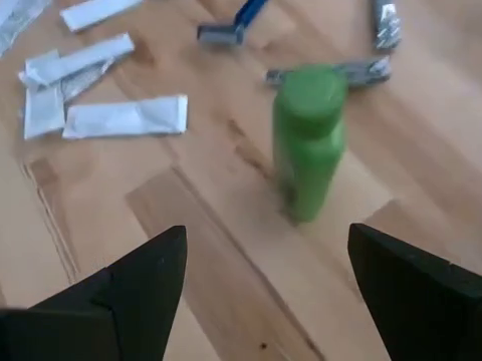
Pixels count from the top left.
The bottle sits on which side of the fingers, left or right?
Right.
